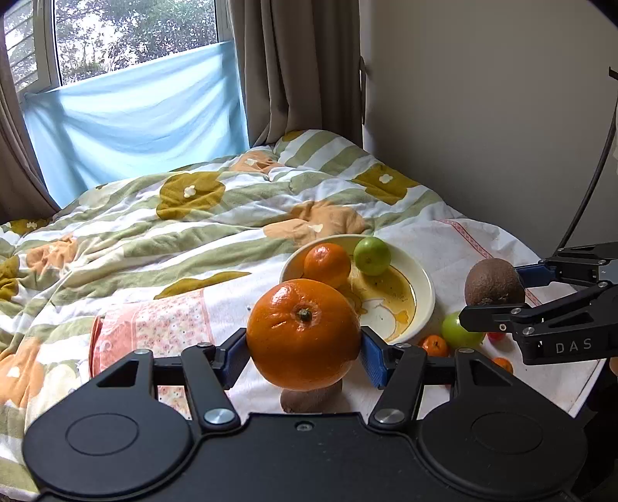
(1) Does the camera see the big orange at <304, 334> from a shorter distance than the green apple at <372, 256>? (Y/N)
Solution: Y
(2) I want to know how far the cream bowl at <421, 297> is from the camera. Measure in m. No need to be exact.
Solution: 0.35 metres
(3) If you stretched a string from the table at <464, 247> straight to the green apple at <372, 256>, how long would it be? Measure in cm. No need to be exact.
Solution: 21 centimetres
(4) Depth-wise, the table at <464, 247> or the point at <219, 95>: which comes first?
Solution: The table at <464, 247>
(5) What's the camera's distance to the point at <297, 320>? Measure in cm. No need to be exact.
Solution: 12 centimetres
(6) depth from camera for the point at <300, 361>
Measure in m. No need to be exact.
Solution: 0.12 metres
